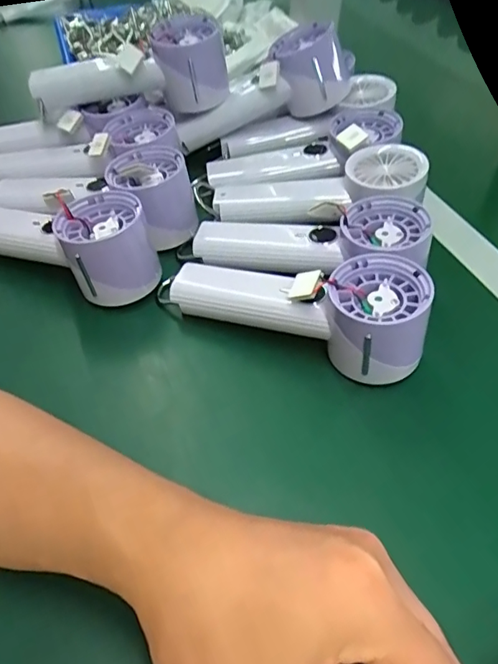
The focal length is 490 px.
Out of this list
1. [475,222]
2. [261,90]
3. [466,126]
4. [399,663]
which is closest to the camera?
[399,663]

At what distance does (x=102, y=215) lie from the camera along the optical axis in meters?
0.358

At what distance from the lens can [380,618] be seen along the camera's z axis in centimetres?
15.7

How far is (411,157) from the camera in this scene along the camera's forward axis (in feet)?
1.273

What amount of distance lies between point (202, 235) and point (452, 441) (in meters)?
0.238

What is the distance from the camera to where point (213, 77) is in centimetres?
44.1

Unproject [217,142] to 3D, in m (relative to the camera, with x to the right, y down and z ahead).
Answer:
(-0.031, -0.186, 0.481)

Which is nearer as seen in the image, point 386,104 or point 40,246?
point 40,246

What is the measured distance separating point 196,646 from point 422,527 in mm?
214

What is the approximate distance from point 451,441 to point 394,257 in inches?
5.07

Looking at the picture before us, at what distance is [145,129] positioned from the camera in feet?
1.412

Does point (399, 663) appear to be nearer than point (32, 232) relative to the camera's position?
Yes

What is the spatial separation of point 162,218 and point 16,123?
0.679 feet

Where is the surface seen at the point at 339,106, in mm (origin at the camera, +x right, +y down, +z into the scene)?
(84, -209, 452)

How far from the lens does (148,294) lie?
14.55 inches

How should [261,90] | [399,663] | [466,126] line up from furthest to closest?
[466,126] → [261,90] → [399,663]

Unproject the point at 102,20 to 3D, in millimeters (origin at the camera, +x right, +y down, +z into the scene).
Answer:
(-191, -406, 637)

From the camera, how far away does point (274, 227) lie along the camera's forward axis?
0.385 meters

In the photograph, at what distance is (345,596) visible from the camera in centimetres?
15.8

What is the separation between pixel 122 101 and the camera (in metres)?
0.459

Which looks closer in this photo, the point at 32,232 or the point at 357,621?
the point at 357,621

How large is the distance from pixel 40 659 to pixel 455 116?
0.888m

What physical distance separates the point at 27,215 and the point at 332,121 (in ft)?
0.891
